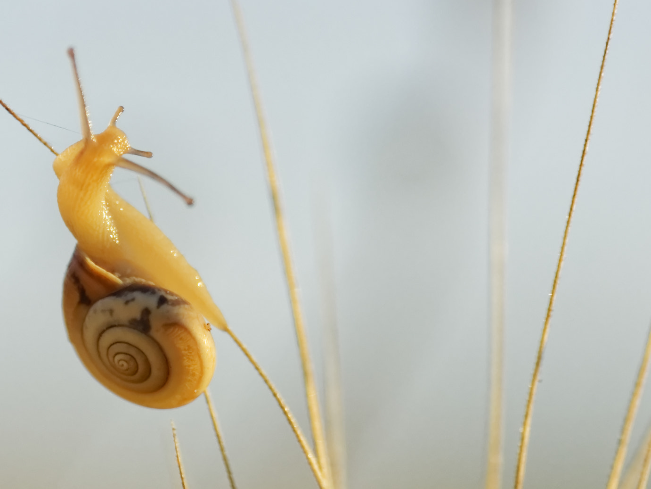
Say the depth of the snail at (126,277). Measure in centimetres.
=> 7.4 cm
Please compute the straight-line distance between the snail shell at (136,335) and the snail at (126,277). Measure in centimetres.
=> 0.6 cm
From this vantage point, how far off is the snail shell at (136,335)? Measure in centimetres.
=> 7.0 cm
camera to the spot at (111,305) distance pls
Measure in centimetres.
=> 7.1 cm
Please give distance of the spot at (84,173) from the spot at (83,330). Measure in centimetres.
=> 1.2 cm
Measure the spot at (111,305) to the spot at (109,207), straight line. Measure in centimetres.
=> 1.0 cm
I'm checking: the spot at (84,173) further than 10 cm from the camera? Write 1 for yes and 0 for no.
=> 0
